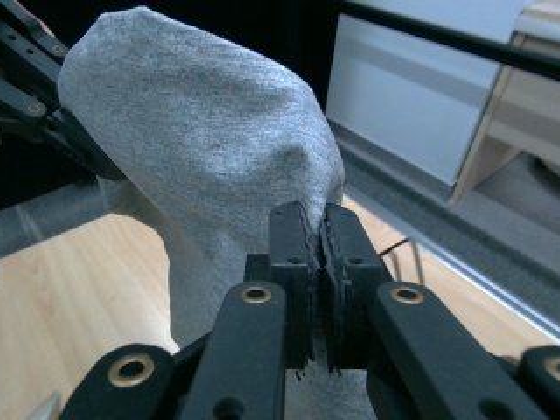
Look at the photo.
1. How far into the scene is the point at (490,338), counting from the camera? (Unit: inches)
18.3
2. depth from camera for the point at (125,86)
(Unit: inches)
5.3
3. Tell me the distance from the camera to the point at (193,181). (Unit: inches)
5.2
